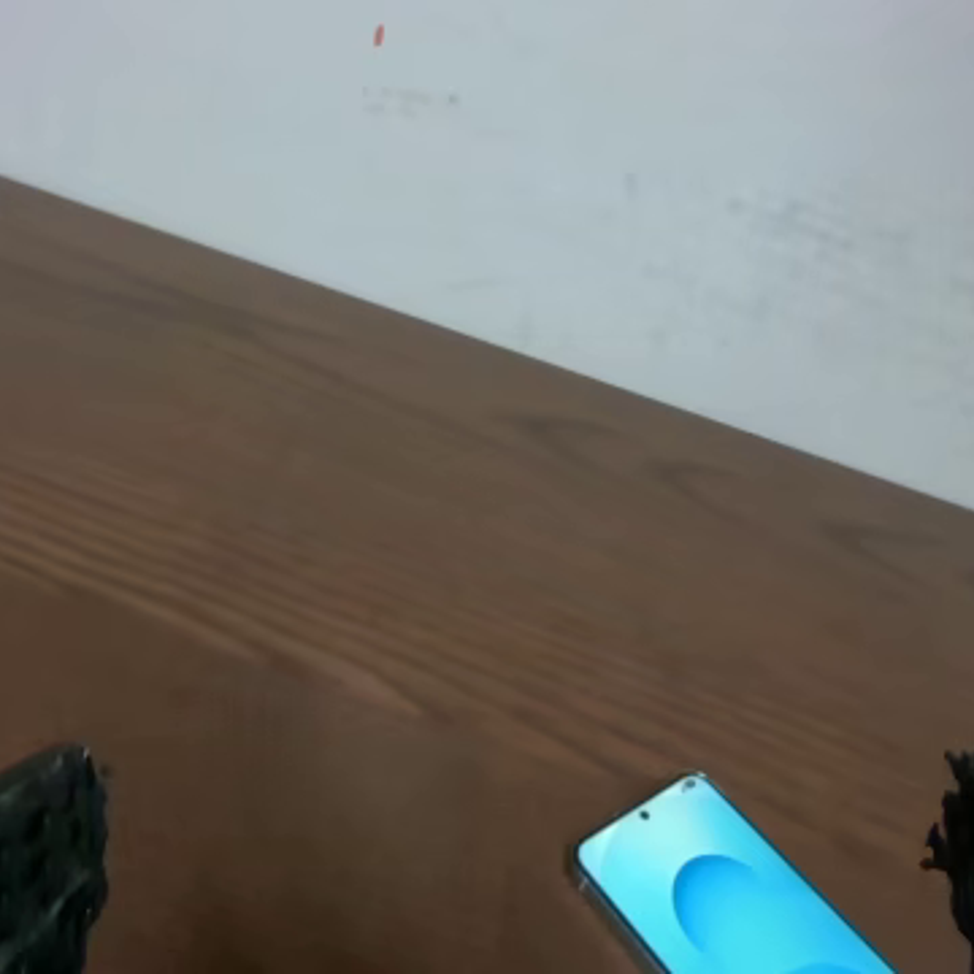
### Quick sanity check: is the phone closer than 40 centimetres to the end effector tips? Reply YES or NO.
YES.

